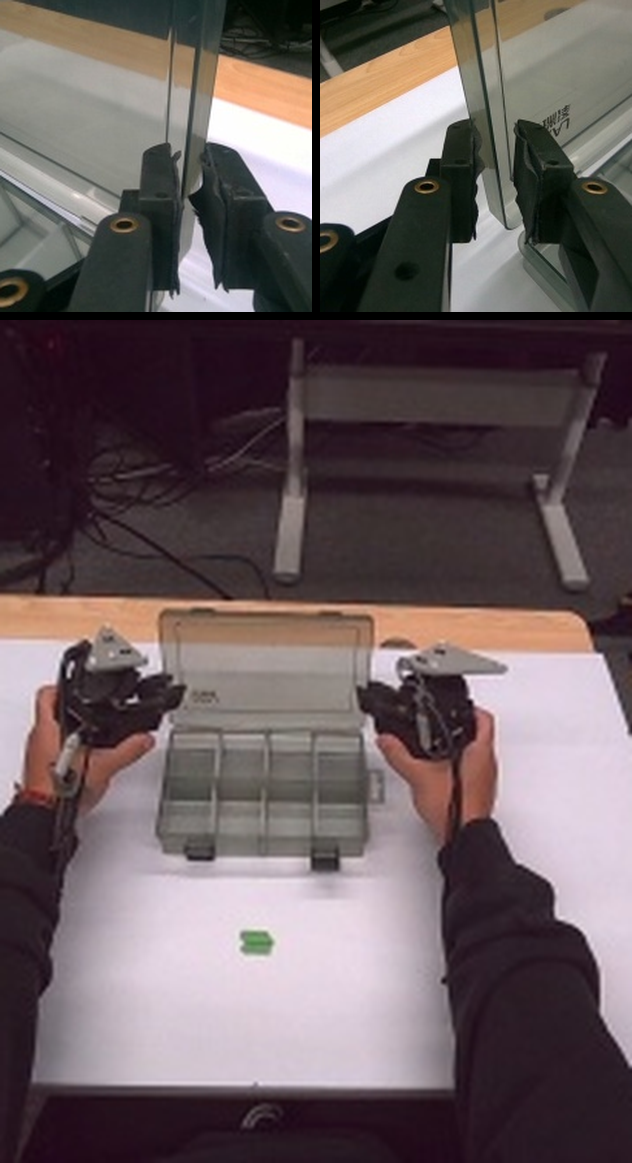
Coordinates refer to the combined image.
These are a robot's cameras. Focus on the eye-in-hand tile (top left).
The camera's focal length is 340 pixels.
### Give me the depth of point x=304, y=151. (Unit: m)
0.224 m

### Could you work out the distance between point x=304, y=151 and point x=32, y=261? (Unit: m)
0.180 m

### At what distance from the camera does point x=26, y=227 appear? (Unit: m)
0.191 m

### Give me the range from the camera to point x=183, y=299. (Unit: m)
0.159 m

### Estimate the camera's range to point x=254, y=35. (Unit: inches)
70.8 in

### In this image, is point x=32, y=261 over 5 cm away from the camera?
yes

